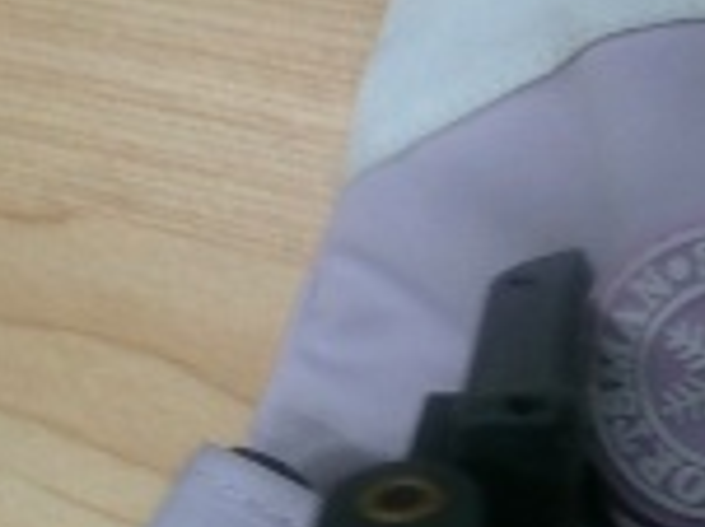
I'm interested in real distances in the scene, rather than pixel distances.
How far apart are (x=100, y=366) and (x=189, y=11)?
0.187ft

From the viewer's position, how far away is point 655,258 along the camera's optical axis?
0.090 m

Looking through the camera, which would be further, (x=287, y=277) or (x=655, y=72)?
(x=287, y=277)

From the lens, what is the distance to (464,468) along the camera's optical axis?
0.073 meters

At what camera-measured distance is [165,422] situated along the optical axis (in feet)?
0.464

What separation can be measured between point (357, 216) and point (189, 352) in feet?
0.127

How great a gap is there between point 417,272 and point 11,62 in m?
0.092

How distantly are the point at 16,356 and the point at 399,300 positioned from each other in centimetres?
6.6

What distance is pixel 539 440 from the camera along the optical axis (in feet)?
0.234

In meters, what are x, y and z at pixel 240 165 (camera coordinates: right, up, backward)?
(-0.015, 0.014, -0.153)

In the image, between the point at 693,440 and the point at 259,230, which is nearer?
the point at 693,440

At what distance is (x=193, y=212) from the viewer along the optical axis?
0.502ft

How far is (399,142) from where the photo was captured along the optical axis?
11.5 centimetres

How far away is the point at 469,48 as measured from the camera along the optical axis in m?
0.113

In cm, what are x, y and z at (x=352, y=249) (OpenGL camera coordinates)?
(0.0, 0.2, -11.7)

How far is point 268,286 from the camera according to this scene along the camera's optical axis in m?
0.144
